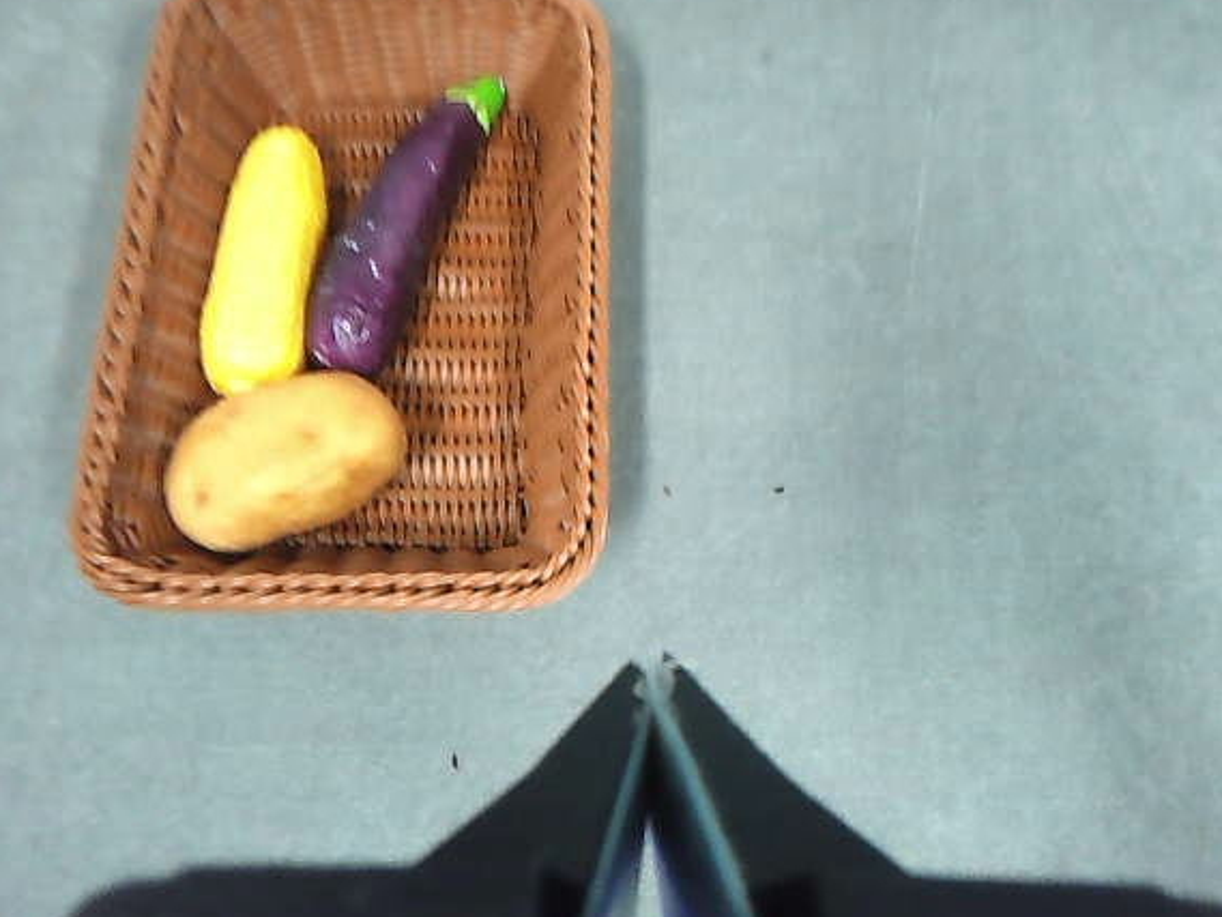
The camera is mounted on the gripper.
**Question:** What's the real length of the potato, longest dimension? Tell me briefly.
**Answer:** Approximately 0.090 m.

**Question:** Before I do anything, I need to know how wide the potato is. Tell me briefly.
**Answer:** Roughly 0.057 m.

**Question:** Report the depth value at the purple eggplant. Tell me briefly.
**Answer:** 0.405 m.

